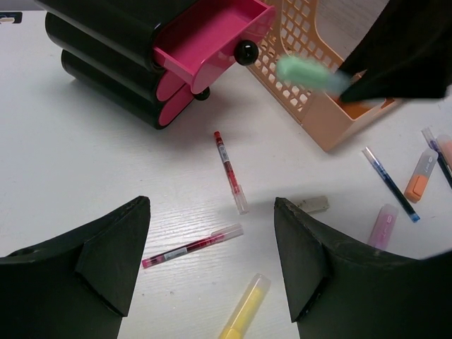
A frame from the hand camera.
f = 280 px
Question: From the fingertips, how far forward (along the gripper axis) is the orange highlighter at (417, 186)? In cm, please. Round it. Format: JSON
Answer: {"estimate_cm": 19}

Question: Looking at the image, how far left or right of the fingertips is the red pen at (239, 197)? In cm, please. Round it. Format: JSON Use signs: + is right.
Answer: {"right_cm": 3}

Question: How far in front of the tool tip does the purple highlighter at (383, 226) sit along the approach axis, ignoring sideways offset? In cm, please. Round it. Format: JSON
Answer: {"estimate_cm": 12}

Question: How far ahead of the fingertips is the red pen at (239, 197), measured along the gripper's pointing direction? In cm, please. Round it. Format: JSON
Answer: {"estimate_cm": 15}

